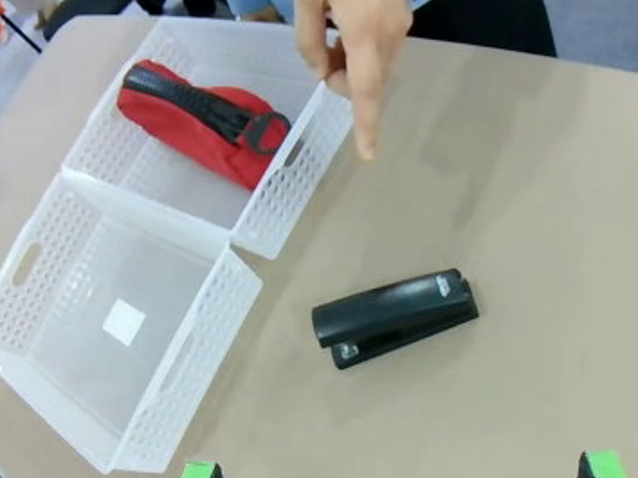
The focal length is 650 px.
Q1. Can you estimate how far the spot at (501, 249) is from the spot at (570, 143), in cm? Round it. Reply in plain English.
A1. ~11cm

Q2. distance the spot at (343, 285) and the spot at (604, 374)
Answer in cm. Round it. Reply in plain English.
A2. 22cm

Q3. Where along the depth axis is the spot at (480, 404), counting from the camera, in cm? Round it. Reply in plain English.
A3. Somewhere near 44cm.

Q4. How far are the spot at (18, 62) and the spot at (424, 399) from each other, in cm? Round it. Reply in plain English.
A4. I get 318cm.

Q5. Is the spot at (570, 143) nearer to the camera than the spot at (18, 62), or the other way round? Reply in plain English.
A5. The closer one is the spot at (570, 143).

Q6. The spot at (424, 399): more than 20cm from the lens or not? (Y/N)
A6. Y

